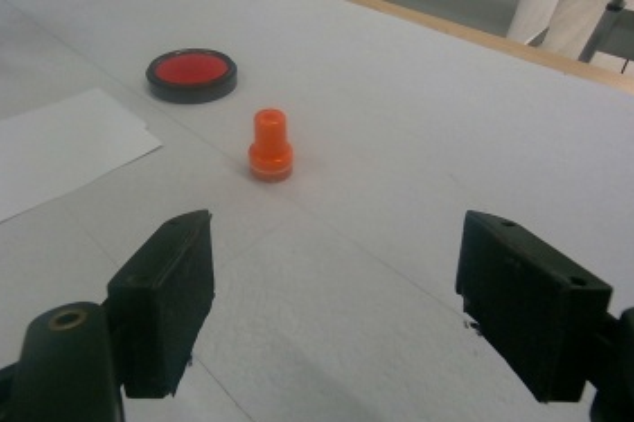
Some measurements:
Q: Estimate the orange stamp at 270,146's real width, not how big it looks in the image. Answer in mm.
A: roughly 21 mm
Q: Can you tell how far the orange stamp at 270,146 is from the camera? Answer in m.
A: Looks like 0.217 m.
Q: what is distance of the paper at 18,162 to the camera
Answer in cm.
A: Close to 23.6 cm.
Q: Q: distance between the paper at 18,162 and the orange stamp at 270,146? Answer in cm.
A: It comes to 15.6 cm.
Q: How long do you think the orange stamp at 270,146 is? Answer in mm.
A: 40 mm or so.
